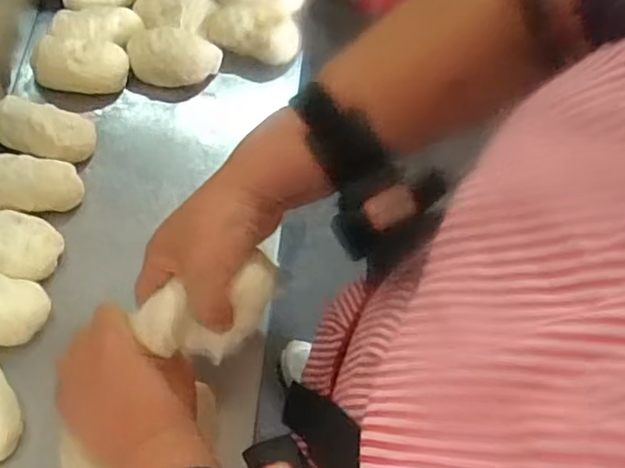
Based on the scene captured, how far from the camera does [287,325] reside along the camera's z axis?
136.8 centimetres

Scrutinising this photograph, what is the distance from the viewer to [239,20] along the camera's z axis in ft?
2.10

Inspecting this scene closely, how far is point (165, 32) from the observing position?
0.60 meters

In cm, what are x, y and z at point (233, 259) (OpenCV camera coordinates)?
(-5.0, 1.4, 39.1)

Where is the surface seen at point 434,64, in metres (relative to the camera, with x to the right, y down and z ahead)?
(0.061, -0.093, 0.374)

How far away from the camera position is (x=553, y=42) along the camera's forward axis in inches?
14.21

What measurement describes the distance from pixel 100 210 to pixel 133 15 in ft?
0.70

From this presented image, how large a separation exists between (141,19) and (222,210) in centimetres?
32.5

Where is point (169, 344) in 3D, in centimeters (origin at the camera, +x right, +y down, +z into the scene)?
(-9.2, 6.8, 40.8)

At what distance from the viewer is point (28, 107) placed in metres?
0.55

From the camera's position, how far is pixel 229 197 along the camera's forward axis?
1.282 feet

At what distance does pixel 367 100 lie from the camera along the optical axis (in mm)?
389

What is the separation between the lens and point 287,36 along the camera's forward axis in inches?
25.69

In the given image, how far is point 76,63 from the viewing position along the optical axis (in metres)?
0.58

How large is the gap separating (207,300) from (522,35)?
21.9cm
